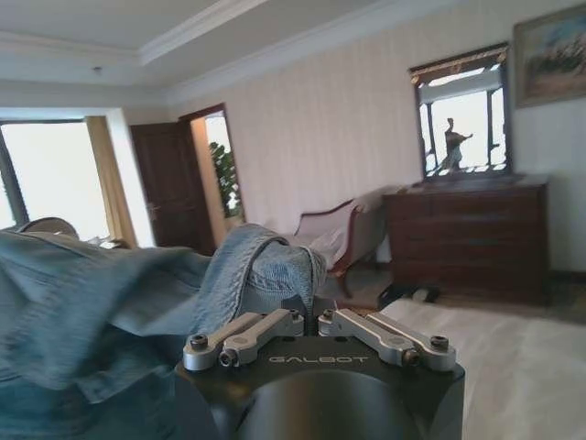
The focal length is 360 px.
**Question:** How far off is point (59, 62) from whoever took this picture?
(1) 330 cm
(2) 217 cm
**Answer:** (1)

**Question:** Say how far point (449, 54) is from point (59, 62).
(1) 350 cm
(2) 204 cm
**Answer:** (1)

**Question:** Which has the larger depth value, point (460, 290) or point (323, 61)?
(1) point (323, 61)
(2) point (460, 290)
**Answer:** (1)

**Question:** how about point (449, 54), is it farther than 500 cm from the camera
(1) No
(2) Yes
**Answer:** (1)

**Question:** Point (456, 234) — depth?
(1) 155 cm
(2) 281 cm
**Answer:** (2)

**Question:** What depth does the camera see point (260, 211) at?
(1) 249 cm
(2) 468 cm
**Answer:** (2)

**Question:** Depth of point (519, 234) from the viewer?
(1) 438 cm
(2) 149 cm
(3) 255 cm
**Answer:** (3)

